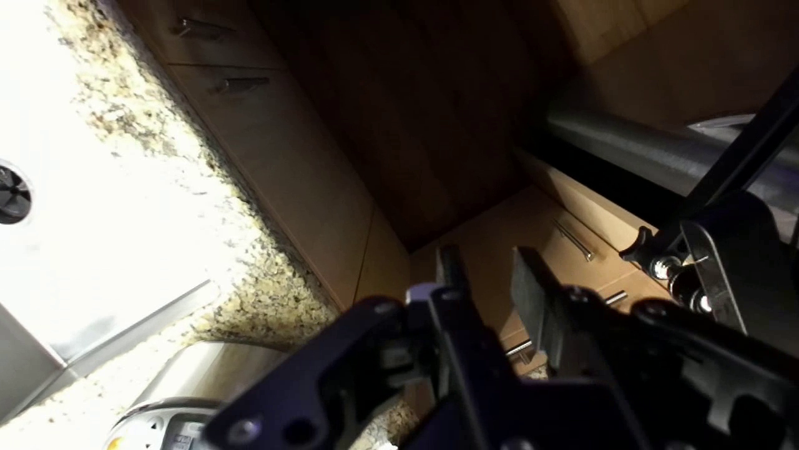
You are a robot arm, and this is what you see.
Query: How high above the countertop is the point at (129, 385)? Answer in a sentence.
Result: Relative to the countertop, the height of the point at (129, 385) is 0 centimetres.
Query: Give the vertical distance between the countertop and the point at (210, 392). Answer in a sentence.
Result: Relative to the countertop, the height of the point at (210, 392) is 13 centimetres.
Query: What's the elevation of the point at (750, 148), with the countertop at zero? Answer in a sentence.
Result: The point at (750, 148) is 16 centimetres above the countertop.
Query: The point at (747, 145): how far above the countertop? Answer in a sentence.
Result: Measured up from the countertop, the point at (747, 145) is at 16 centimetres.
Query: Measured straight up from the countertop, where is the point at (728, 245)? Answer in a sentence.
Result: Measured up from the countertop, the point at (728, 245) is at 25 centimetres.
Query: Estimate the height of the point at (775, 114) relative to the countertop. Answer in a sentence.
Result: Relative to the countertop, the height of the point at (775, 114) is 16 centimetres.
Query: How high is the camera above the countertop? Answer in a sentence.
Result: The camera is 48 centimetres above the countertop.
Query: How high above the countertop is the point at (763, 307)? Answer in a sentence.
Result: Measured up from the countertop, the point at (763, 307) is at 25 centimetres.
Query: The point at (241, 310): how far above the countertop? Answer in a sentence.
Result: Relative to the countertop, the height of the point at (241, 310) is 0 centimetres.
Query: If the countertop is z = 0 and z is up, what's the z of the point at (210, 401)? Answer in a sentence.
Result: Measured up from the countertop, the point at (210, 401) is at 14 centimetres.
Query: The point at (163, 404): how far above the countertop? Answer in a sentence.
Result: The point at (163, 404) is 14 centimetres above the countertop.
